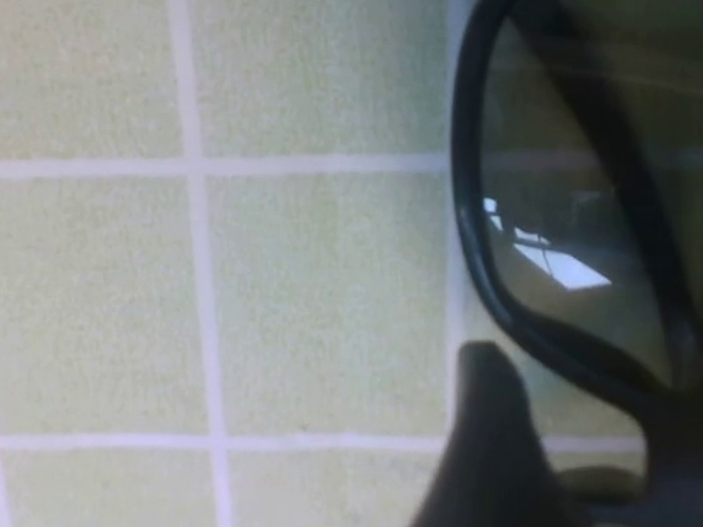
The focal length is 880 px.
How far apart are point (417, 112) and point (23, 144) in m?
0.07

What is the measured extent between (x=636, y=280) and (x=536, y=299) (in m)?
0.02

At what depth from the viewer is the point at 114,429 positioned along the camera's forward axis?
16.2 centimetres

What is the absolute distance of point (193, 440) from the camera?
0.16 meters

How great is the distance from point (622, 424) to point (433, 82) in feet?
0.22

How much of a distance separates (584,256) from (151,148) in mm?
73

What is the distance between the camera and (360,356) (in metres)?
0.15

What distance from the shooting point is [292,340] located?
154 mm

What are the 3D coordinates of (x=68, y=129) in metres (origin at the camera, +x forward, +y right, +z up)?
(0.146, -0.047, 0.022)

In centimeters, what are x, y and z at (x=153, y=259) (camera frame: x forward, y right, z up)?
(15.1, -3.4, 0.1)

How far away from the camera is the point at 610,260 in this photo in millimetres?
143

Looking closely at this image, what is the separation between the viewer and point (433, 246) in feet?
0.48

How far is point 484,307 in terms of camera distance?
0.482ft

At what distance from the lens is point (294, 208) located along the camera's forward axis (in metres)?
0.15

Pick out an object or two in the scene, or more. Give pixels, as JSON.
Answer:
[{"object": "glasses", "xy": [616, 174]}]
